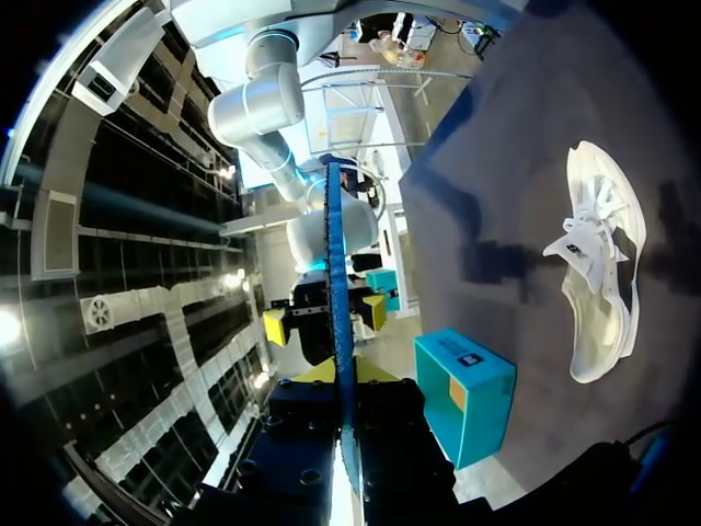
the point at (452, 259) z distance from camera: 663 mm
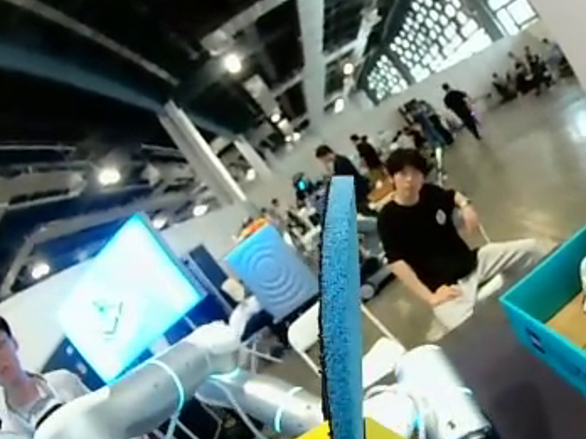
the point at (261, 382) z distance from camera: 653 mm
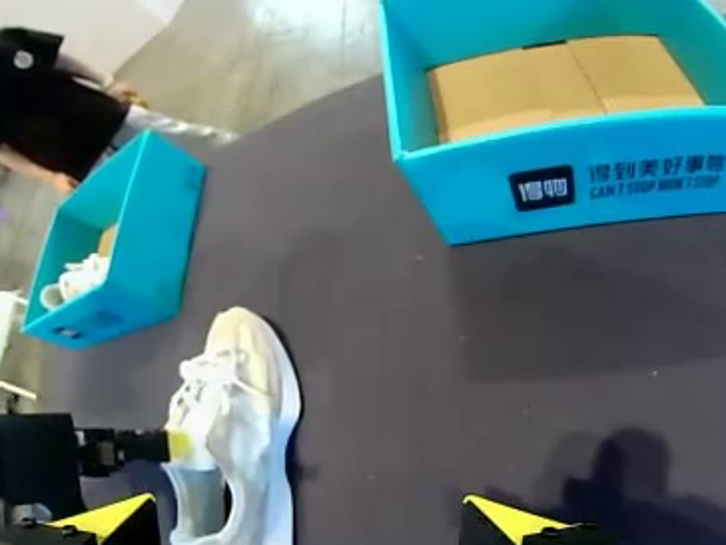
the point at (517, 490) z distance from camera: 303 mm
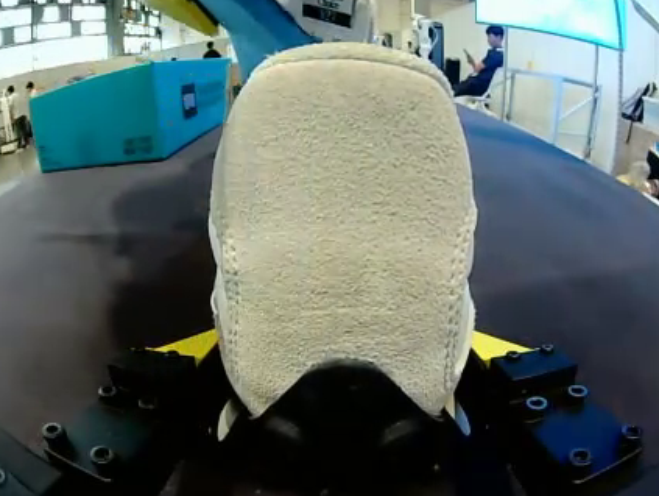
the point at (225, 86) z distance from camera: 615 mm
